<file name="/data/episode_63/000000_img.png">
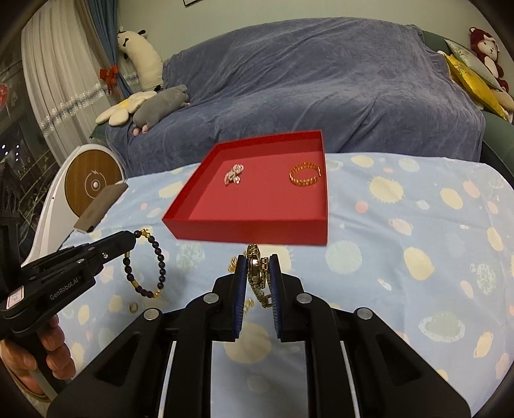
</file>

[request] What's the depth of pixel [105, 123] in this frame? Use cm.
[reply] The distance between the lens and pixel [105, 123] is 98.4 centimeters.
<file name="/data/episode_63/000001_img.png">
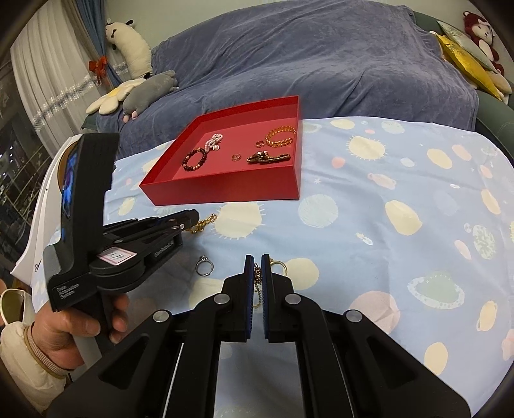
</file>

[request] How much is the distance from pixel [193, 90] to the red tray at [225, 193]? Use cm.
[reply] Straight-line distance, pixel [193, 90] to the red tray at [225, 193]: 97.9 centimeters.
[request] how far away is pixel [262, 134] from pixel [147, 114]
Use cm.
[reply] The direct distance between pixel [147, 114] and pixel [262, 134] works out to 94.4 centimeters.
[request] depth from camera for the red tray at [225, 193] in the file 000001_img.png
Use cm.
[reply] The distance between the camera and the red tray at [225, 193] in the file 000001_img.png comes out to 24.7 centimeters.
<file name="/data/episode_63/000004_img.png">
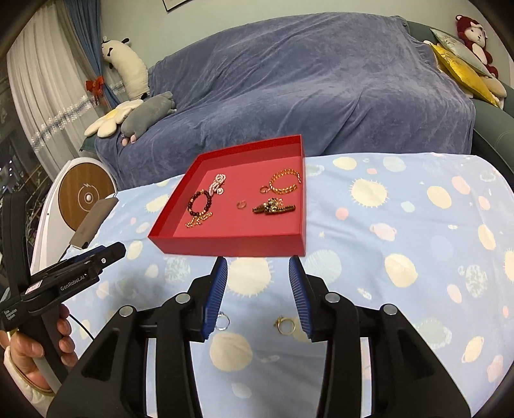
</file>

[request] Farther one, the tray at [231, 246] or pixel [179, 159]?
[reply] Between the tray at [231, 246] and pixel [179, 159], the one lying at greater depth is pixel [179, 159].
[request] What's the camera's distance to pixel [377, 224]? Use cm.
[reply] Judging by eye, pixel [377, 224] is 23.9 centimeters from the camera.
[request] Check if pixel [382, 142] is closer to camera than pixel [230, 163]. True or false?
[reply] false
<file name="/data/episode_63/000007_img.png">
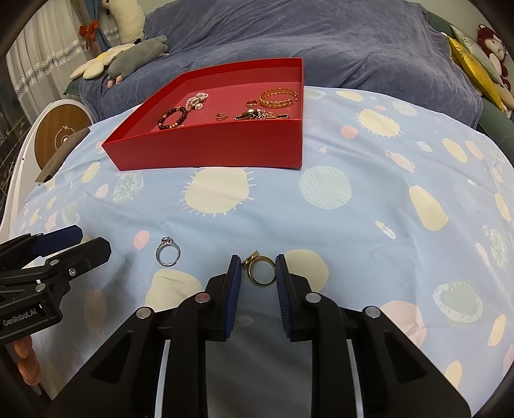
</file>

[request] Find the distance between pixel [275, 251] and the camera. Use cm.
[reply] The scene depth at pixel [275, 251] is 13.4 centimeters.
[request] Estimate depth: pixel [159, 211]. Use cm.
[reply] Along the camera's viewing axis, pixel [159, 211] is 16.8 centimeters out.
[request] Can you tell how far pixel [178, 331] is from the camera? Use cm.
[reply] Relative to the camera, pixel [178, 331] sits at a depth of 5.7 centimeters.
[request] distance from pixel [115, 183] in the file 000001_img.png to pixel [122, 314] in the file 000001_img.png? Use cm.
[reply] As the crow flies, pixel [115, 183] in the file 000001_img.png to pixel [122, 314] in the file 000001_img.png is 43.0 centimeters.
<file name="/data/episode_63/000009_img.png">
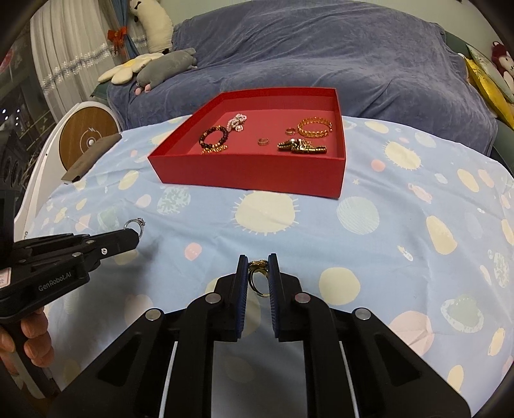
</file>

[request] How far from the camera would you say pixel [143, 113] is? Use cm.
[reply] Pixel [143, 113] appears at a camera distance of 90.5 centimeters.
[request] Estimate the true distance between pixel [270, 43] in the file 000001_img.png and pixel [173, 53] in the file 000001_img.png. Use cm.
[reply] The vector from pixel [270, 43] in the file 000001_img.png to pixel [173, 53] in the file 000001_img.png has a length of 83.3 centimeters.
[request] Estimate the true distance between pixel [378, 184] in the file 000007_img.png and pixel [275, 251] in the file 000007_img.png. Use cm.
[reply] A straight line from pixel [378, 184] in the file 000007_img.png to pixel [275, 251] in the file 000007_img.png would be 11.0 centimeters long.
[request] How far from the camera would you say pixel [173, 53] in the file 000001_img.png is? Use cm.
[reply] The scene depth at pixel [173, 53] in the file 000001_img.png is 108.8 centimeters.
